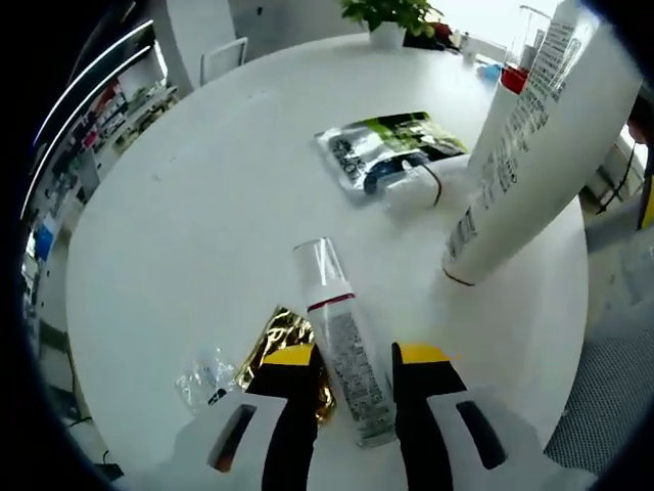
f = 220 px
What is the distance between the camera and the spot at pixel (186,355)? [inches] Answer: 4.7 inches or so.
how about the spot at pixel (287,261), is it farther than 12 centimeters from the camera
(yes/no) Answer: Yes.
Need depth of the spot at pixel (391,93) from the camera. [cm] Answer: Roughly 28.0 centimeters.
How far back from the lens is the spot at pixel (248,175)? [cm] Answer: 20.0 centimeters from the camera.
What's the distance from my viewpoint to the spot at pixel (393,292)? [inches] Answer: Looks like 5.5 inches.
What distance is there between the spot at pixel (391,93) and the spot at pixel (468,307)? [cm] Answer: I get 33.2 centimeters.
